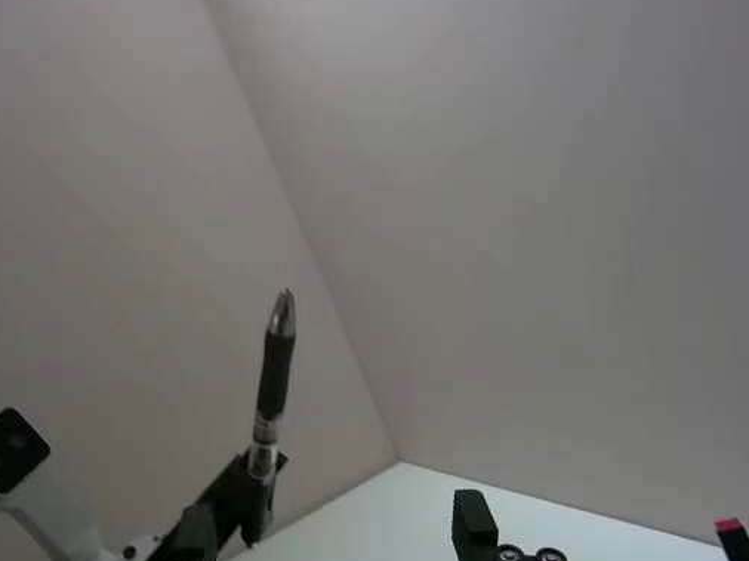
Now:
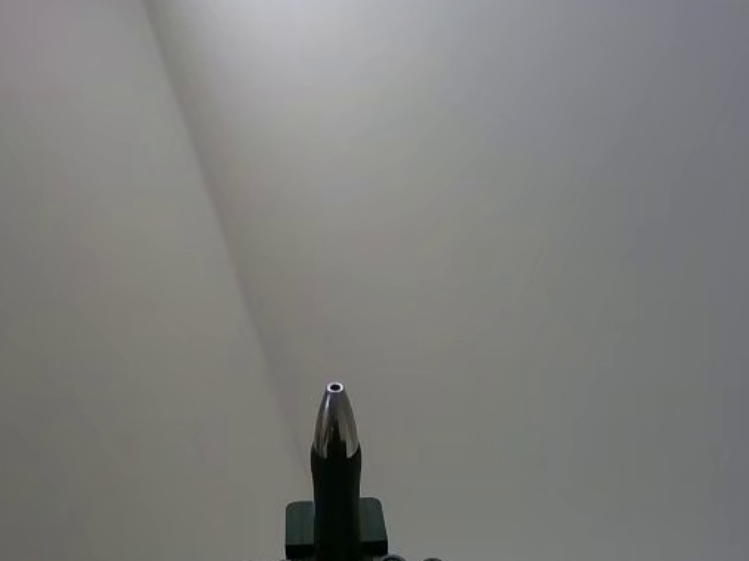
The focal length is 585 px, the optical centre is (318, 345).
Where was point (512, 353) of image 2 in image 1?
[542, 219]
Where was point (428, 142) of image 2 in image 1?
[451, 20]
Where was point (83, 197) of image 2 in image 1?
[131, 119]
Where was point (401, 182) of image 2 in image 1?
[428, 65]
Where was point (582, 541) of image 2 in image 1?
[614, 390]
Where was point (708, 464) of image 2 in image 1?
[724, 297]
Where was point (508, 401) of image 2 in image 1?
[540, 268]
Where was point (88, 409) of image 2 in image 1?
[156, 316]
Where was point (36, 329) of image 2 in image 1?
[103, 246]
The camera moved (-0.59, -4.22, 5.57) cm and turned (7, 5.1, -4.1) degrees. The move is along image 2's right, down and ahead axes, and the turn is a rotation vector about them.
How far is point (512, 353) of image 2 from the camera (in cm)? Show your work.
In image 1: (542, 219)
Lens distortion: small
Corrected for the turn = (542, 219) rotated by (-7, -5.1, 4.1) degrees = (486, 308)
Parallax in y = 308 - 353 = -45 px
Pixels from centre = 308 - 345 = -37 px
Depth = (focal length × move down - pixels from centre × move ahead) / parallax = (585 × (-4.22) - (-37) × 5.57) / (-45) = (-2468.7 - (-206.09)) / (-45) = -2262.61 / (-45) = 50.3 cm
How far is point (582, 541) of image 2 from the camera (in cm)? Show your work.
In image 1: (614, 390)
Lens distortion: small
Corrected for the turn = (614, 390) rotated by (-7, -5.1, 4.1) degrees = (550, 479)
Parallax in y = 479 - 541 = -62 px
Pixels from centre = 479 - 345 = 134 px
Depth = (focal length × move down - pixels from centre × move ahead) / parallax = (585 × (-4.22) - 134 × 5.57) / (-62) = (-2468.7 - 746.38) / (-62) = -3215.08 / (-62) = 51.9 cm
